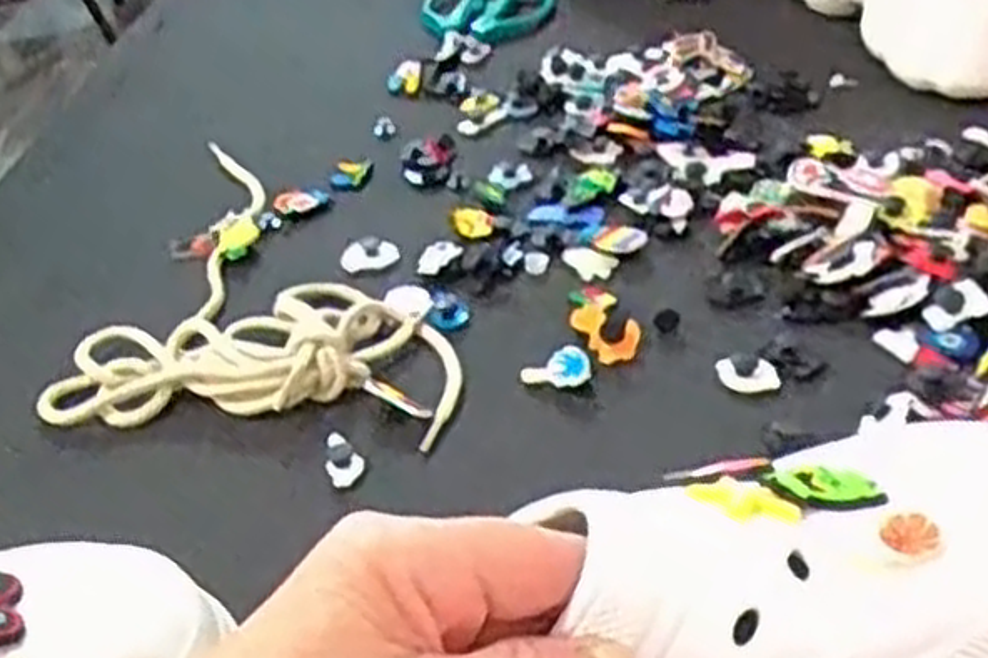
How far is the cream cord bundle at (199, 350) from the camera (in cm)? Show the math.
Edges: (35, 408), (461, 366)
Real size ≈ 21.0 cm
Size in the image = √((461 − 35)² + (408 − 366)²) = 428 px
Focal length ≈ 1220 px
Distance = focal length × real size / size in the image = 1220 × 21.0 / 428 = 59.9 cm
